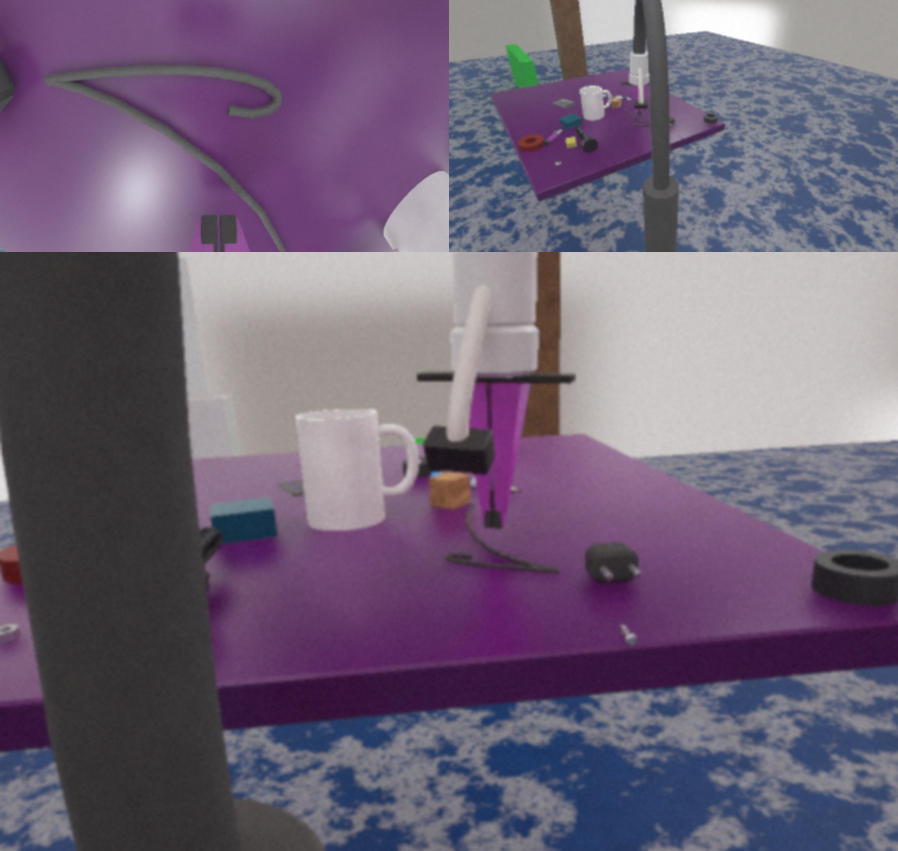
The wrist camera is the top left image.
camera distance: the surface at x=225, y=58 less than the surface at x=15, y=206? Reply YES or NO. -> YES.
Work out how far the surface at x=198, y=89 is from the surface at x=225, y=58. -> About 1.5 centimeters.
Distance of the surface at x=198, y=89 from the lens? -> About 8.1 centimeters.
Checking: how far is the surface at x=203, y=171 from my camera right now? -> About 9.7 centimeters.
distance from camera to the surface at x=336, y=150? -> About 9.8 centimeters.
